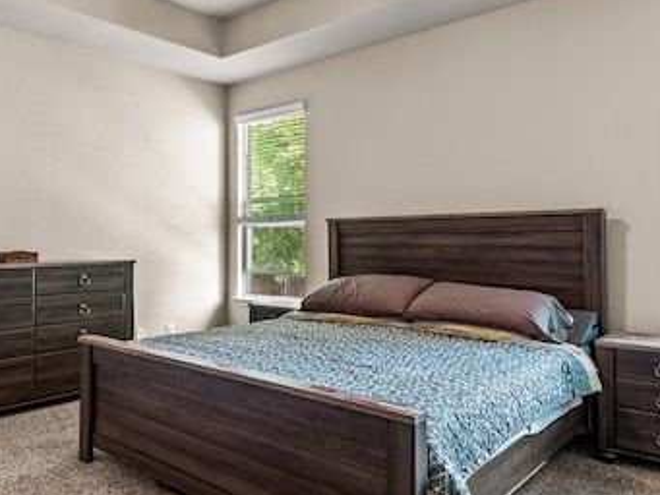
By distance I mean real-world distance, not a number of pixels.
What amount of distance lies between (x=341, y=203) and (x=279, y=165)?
0.80m

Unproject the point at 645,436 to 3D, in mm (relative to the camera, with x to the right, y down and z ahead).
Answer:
(1461, 879, 2790)

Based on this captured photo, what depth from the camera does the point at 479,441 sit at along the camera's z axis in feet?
6.24

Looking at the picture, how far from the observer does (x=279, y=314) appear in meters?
4.54

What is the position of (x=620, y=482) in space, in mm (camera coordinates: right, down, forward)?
(1287, 1050, 2666)

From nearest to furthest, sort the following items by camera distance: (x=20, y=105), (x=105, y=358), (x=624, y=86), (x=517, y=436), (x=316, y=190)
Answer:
(x=517, y=436), (x=105, y=358), (x=624, y=86), (x=20, y=105), (x=316, y=190)

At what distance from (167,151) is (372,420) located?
374 centimetres

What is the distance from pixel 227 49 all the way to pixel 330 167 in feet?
4.07

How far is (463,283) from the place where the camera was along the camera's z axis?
3714mm

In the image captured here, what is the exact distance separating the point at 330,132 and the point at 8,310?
8.73 ft

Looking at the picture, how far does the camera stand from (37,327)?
11.7ft

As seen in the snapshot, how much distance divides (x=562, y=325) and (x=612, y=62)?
152 cm

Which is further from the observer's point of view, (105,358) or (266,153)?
(266,153)

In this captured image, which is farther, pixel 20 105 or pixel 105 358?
pixel 20 105

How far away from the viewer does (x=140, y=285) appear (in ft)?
15.3

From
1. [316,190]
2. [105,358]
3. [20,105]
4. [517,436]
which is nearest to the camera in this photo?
[517,436]

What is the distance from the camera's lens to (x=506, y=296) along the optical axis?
124 inches

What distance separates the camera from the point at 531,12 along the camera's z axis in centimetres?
361

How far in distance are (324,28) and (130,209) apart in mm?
2091

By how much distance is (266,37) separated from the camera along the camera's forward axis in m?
4.24

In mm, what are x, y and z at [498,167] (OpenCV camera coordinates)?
(1072, -518, 3772)

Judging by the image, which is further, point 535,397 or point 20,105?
point 20,105

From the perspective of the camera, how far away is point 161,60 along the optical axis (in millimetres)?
4549
